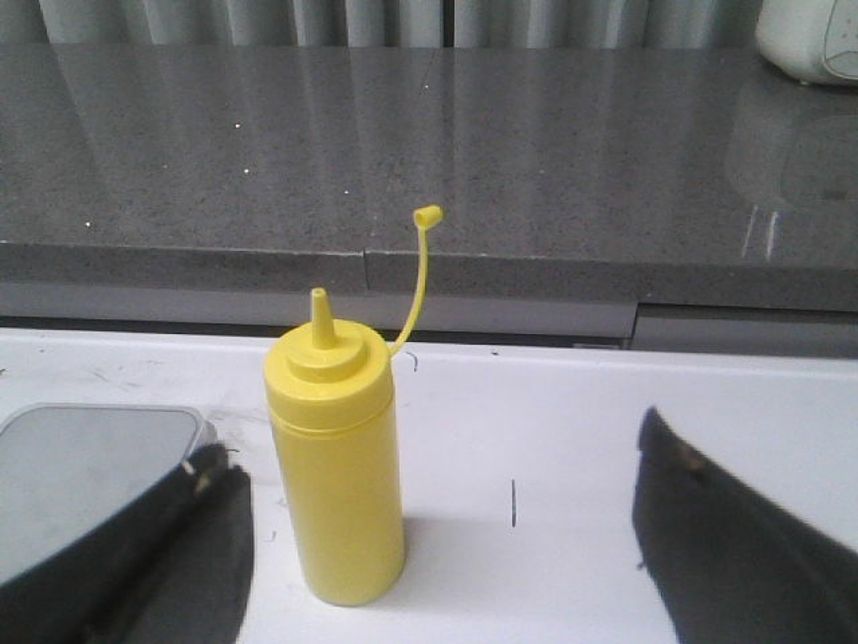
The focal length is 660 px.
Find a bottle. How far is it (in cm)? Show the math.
Location: (329, 376)
Opposite edges: (267, 391), (394, 406)
Apparent size = √((394 − 267)² + (406 − 391)²) = 128 px
Physical size ≈ 6.1 cm
Depth = focal length × physical size / apparent size = 660 × 6.1 / 128 = 31.5 cm
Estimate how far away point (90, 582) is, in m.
0.073
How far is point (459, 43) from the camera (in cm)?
102.9
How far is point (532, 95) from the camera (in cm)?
83.0
